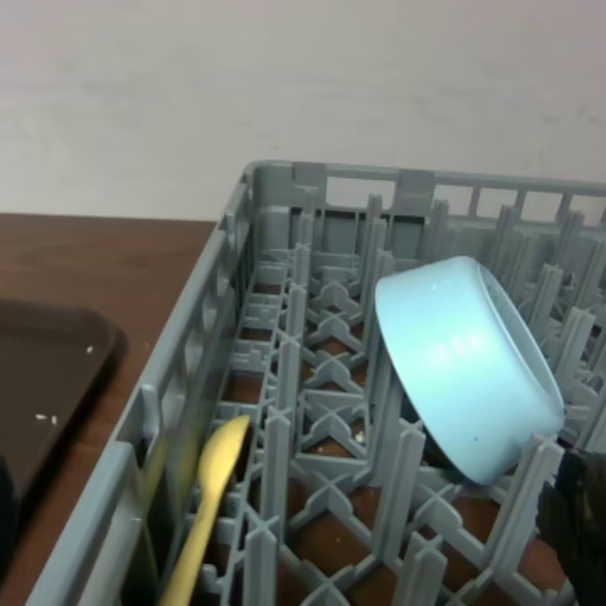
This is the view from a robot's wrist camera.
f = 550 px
Relative to the end effector, the light blue bowl at pixel <470, 364> falls on the right.
Relative to the end effector, the yellow spoon falls on the left.
Looking down the gripper's axis, the fingertips are behind the yellow spoon by 0.15m.
